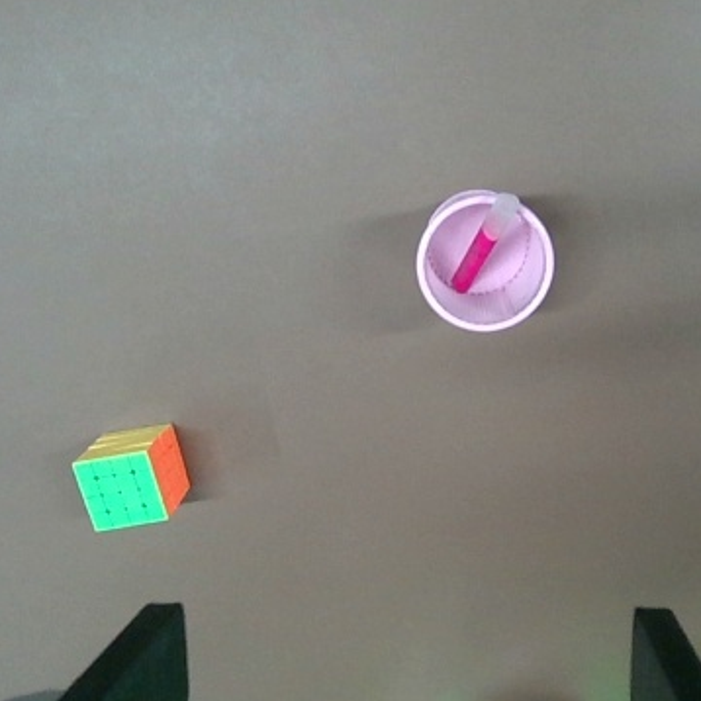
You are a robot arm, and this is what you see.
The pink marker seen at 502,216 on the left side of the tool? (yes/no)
no

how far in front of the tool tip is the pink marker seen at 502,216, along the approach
around 0.343 metres

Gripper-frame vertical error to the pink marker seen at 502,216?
0.130 metres up

